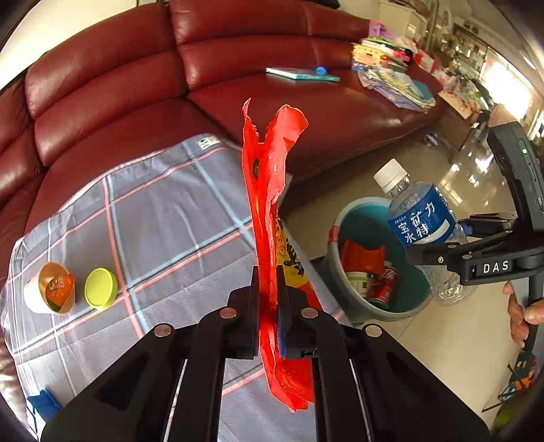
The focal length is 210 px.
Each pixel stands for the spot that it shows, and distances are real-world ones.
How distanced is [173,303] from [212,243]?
8.6 centimetres

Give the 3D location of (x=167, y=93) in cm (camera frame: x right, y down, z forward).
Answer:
(-39.1, -50.8, 65.0)

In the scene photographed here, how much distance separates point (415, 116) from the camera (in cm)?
74.9

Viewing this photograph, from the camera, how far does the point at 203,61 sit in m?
0.65

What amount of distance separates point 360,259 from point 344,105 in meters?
0.54

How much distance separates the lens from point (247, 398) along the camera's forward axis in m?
0.15

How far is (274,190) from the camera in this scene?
0.324 ft

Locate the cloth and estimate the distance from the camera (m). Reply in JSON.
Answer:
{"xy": [159, 217], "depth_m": 0.266}

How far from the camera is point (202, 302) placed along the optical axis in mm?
208

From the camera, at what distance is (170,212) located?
272mm

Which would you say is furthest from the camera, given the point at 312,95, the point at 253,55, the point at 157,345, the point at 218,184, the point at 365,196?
the point at 365,196

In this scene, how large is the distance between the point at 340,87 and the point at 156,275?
928 mm

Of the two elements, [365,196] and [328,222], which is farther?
[365,196]

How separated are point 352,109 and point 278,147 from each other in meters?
0.70

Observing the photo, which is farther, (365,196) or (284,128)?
(365,196)

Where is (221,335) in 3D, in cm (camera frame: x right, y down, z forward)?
(-1.6, 4.0, 6.5)

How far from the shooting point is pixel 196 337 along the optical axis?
0.06m

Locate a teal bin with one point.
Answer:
(343, 268)

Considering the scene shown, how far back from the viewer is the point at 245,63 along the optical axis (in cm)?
72.9
